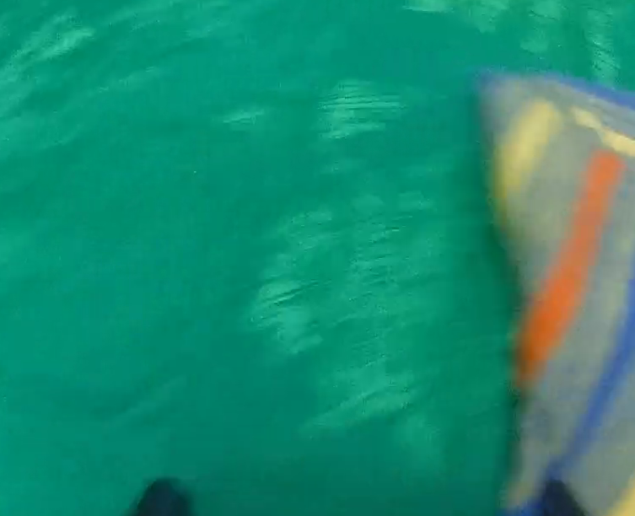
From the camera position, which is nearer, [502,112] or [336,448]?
[336,448]

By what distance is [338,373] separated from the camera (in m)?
0.106

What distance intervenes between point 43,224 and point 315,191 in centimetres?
7.4

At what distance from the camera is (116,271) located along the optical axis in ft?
0.390

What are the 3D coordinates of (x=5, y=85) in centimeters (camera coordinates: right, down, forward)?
(-12.8, -7.7, 18.3)

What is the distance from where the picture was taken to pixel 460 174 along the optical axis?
133 millimetres

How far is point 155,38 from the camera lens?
0.187m

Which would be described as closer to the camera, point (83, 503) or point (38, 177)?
point (83, 503)

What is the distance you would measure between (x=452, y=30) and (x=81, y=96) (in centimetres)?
13.4

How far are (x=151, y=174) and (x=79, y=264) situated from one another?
32mm

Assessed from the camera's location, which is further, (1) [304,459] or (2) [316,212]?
(2) [316,212]

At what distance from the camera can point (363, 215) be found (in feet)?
0.412

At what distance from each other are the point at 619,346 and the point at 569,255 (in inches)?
0.96

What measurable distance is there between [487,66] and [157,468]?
0.156 metres

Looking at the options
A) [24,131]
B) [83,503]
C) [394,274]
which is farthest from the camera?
[24,131]

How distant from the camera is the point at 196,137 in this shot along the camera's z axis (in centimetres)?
14.6

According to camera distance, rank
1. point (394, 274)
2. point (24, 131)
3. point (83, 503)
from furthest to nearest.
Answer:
1. point (24, 131)
2. point (394, 274)
3. point (83, 503)

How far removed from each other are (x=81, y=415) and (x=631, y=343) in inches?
4.67

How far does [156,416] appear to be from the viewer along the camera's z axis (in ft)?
0.327

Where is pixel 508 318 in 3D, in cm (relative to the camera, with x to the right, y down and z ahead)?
(4.2, 1.2, 11.1)

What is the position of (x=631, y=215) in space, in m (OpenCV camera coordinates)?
(0.081, -0.014, 0.121)

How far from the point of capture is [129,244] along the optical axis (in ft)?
0.404

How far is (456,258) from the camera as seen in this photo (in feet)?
0.391
